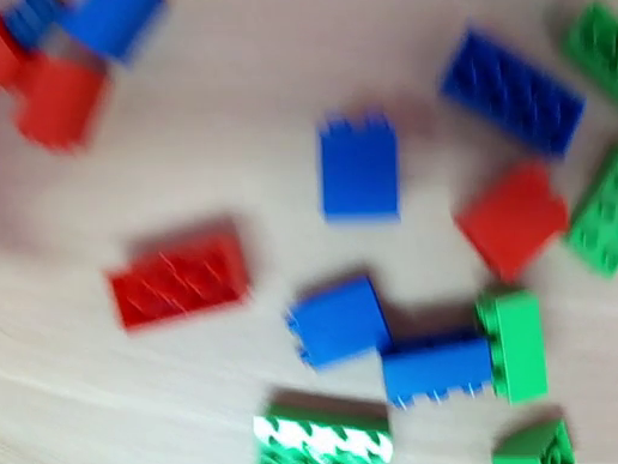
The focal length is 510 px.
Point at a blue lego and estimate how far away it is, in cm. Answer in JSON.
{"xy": [527, 102], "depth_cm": 19.6}
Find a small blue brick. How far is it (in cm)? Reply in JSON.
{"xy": [357, 152], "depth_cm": 19.7}
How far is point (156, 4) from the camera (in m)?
0.210
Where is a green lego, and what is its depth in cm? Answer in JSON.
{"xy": [610, 218], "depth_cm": 20.0}
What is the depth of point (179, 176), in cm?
23.5
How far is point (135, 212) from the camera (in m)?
0.240
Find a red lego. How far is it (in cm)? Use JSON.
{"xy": [520, 214], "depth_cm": 19.5}
